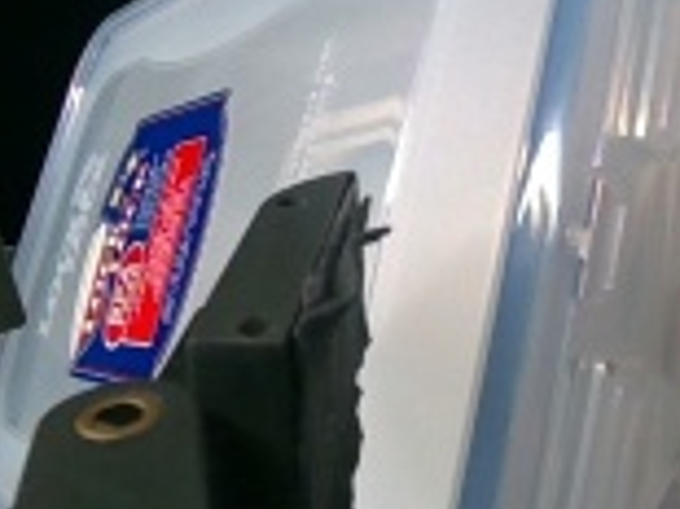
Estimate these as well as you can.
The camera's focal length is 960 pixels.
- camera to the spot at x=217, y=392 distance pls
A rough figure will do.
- approximately 8 cm
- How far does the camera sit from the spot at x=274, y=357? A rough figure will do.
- approximately 7 cm
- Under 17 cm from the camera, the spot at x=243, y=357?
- yes
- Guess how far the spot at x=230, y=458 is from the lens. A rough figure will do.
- approximately 8 cm
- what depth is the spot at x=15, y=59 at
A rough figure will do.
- approximately 100 cm
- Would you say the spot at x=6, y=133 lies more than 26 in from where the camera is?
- yes
